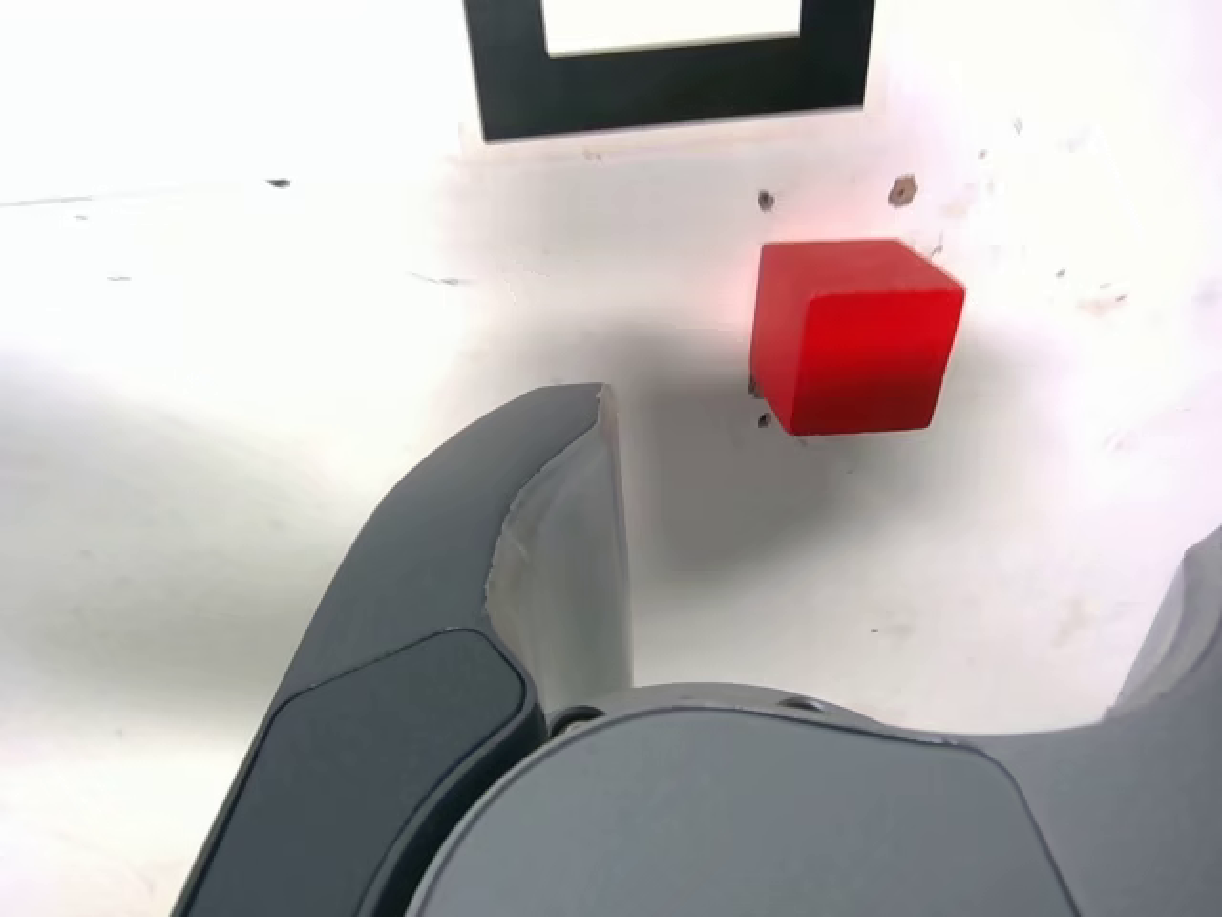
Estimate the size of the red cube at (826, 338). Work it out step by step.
True size: about 5.3 cm
Edges: (753, 338), (953, 338)
Size in the image = 953 - 753 = 200 px
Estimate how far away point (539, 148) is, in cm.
18.8
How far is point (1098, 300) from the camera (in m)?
0.227
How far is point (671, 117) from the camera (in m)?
0.187
